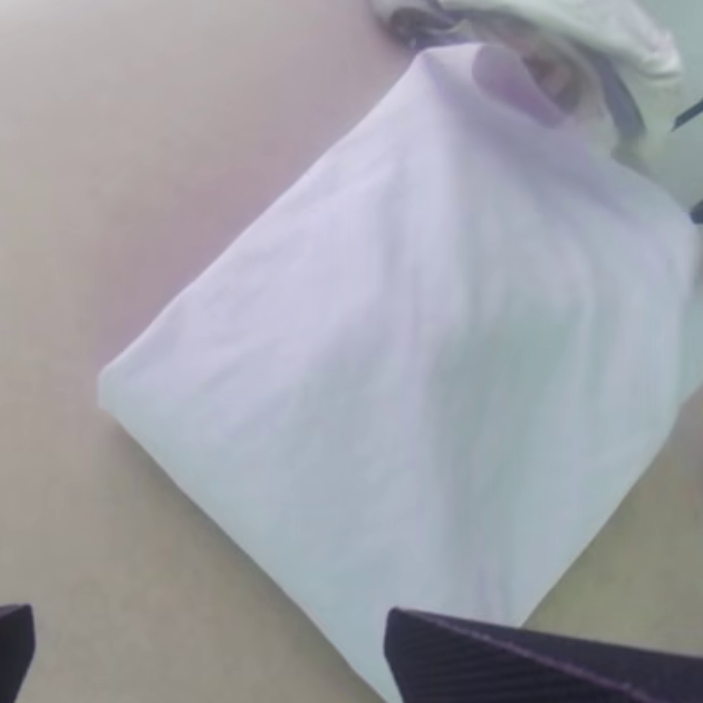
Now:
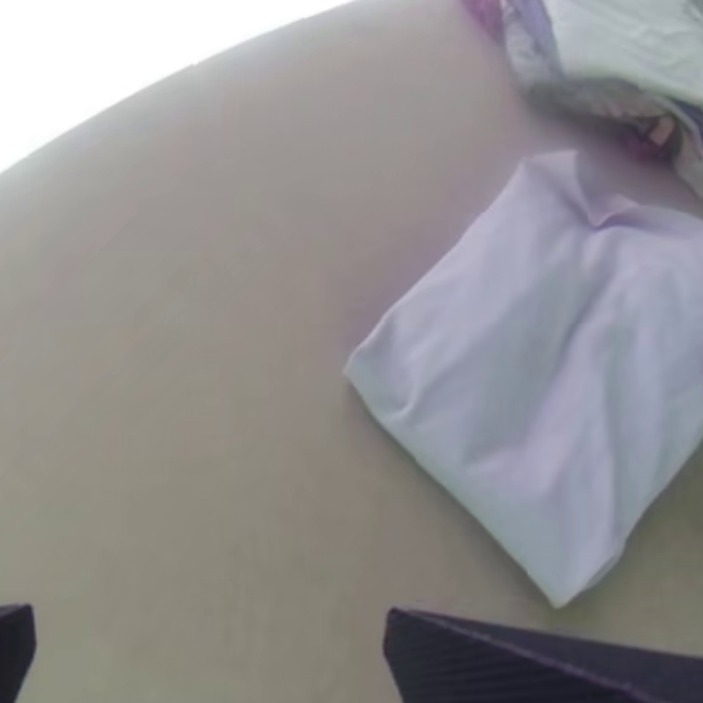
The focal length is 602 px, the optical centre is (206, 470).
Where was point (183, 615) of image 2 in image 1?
out of view
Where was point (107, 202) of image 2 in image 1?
out of view
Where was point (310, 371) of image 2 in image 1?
[50, 401]
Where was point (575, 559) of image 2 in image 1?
hidden
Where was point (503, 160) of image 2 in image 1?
[352, 94]
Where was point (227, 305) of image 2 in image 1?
out of view
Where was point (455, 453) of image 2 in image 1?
[270, 525]
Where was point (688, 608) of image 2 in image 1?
hidden
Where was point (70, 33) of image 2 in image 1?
out of view
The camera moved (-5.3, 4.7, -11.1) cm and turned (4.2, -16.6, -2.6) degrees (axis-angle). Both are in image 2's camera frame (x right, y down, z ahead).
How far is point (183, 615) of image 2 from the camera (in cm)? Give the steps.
Match in image 1: out of view, so can't triangulate
Depth ≈ 31.3 cm
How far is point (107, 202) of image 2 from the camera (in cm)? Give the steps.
Match in image 1: out of view, so can't triangulate
Depth ≈ 37.2 cm
